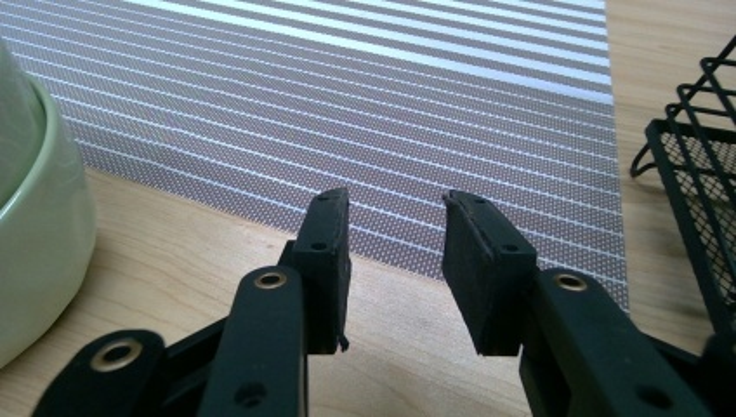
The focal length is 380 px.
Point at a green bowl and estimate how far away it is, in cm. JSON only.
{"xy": [47, 212], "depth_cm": 10.7}
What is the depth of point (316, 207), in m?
0.093
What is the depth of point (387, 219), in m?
0.173
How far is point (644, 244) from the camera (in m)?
0.168
